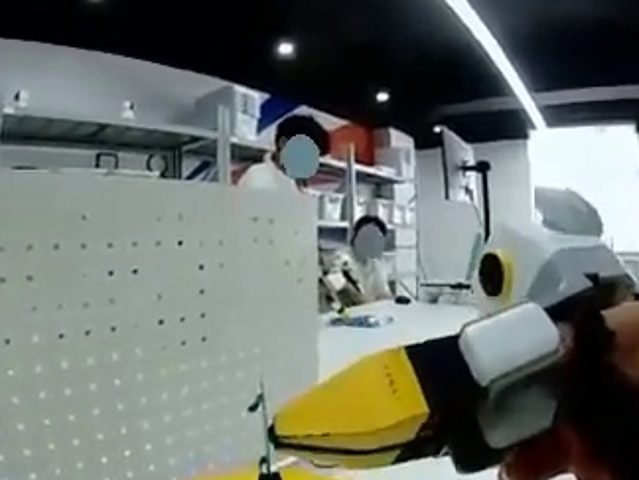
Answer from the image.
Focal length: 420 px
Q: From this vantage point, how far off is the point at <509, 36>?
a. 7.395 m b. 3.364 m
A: b.
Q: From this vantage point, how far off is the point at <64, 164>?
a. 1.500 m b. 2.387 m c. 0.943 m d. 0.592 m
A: b.
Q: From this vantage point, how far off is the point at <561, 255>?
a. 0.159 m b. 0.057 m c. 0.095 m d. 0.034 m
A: a.
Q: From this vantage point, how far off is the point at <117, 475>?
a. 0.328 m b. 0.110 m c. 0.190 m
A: a.
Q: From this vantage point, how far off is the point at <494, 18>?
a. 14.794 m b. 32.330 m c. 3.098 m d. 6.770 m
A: c.
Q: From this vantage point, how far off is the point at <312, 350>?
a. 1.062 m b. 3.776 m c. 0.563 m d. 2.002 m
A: c.
